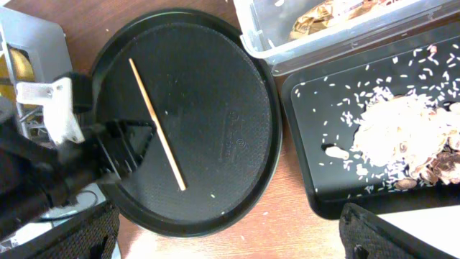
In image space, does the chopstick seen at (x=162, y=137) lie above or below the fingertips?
above
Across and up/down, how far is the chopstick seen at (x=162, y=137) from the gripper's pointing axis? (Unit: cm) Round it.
left: 11 centimeters, down: 10 centimeters
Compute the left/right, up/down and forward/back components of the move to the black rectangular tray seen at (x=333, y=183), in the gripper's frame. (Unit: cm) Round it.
right: 14 centimeters, down: 13 centimeters, forward: 19 centimeters
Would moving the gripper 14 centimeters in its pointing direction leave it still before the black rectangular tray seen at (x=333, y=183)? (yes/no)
yes
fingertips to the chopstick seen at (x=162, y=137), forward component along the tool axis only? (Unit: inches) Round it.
approx. 11 inches
